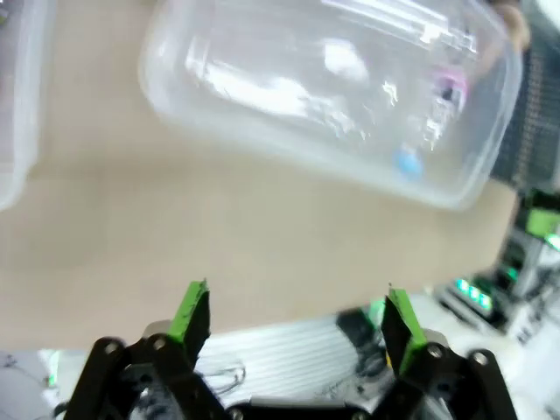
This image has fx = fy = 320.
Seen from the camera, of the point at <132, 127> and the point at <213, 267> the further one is the point at <213, 267>.
